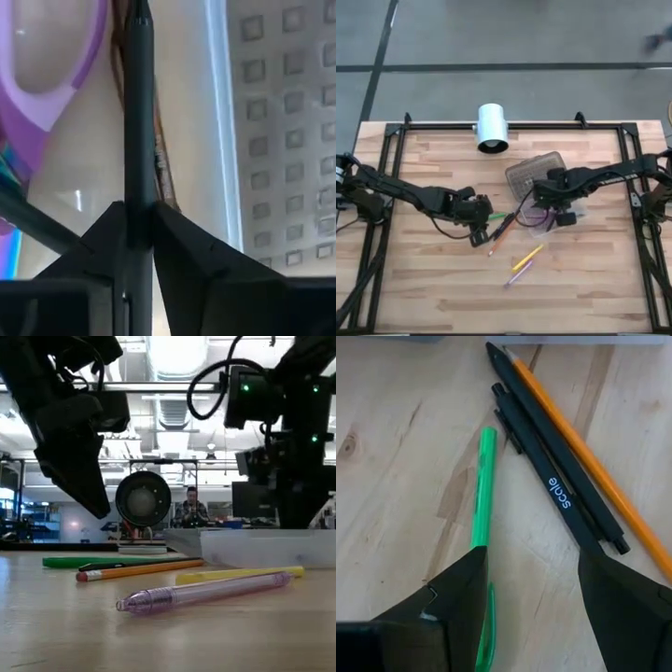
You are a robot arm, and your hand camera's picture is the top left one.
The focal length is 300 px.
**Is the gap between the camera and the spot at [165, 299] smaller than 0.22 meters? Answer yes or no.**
Yes.

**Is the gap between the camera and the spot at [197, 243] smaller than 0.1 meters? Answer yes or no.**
Yes.

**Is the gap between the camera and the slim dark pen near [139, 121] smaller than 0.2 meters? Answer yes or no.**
Yes.

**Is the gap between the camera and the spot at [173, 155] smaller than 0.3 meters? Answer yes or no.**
Yes.

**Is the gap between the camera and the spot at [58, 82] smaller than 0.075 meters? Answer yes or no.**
No.

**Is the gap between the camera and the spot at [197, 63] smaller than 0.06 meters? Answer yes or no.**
No.

